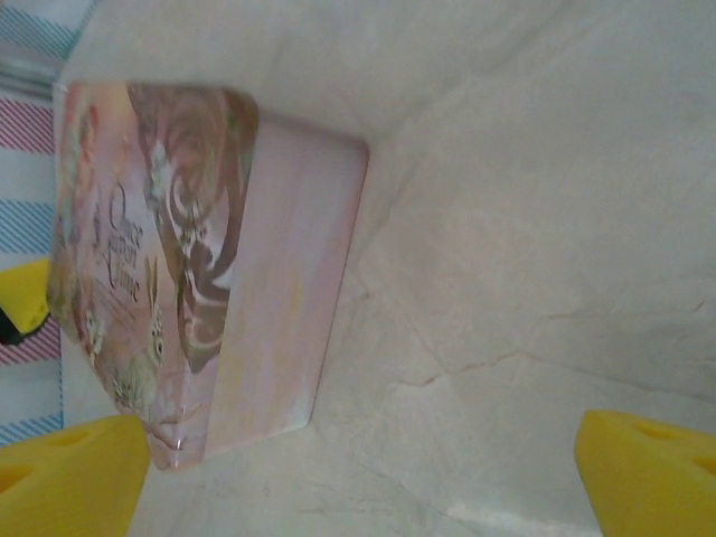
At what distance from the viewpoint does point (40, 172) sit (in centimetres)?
74.5

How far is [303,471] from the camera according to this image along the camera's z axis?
265 millimetres

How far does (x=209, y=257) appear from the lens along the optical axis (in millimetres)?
182

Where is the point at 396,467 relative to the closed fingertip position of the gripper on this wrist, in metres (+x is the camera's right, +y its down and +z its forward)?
(0.020, 0.062, 0.123)

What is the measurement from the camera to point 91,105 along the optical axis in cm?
27.9

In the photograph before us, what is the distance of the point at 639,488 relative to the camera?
7.4 cm

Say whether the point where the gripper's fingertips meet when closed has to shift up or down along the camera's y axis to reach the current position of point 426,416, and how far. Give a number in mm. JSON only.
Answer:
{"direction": "down", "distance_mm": 33}

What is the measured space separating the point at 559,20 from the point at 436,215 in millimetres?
88

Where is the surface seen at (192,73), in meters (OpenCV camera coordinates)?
(-0.134, -0.165, 0.366)

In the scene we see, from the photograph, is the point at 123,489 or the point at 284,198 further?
the point at 284,198

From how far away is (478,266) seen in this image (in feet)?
0.612

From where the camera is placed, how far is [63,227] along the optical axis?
0.324 meters

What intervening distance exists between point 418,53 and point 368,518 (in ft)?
0.772

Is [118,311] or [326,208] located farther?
[118,311]

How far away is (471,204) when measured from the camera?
0.189m

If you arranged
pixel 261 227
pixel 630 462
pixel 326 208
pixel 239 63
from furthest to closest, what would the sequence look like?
1. pixel 239 63
2. pixel 326 208
3. pixel 261 227
4. pixel 630 462

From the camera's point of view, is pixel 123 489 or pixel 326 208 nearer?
pixel 123 489

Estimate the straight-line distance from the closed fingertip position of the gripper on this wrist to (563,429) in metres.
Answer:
0.106

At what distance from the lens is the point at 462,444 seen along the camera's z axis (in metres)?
0.191

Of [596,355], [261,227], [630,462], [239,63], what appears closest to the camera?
[630,462]

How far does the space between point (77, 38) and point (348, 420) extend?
73.7 centimetres

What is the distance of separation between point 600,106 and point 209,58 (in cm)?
30.1

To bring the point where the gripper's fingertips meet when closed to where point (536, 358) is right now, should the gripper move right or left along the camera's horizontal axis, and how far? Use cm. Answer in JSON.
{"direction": "right", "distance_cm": 7.0}

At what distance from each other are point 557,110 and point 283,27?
195mm

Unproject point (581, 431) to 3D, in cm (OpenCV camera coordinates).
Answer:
(4.8, 3.4, 9.1)

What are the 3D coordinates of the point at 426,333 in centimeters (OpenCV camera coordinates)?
(3.4, 3.0, 20.4)

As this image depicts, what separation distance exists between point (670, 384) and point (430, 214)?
4.37 inches
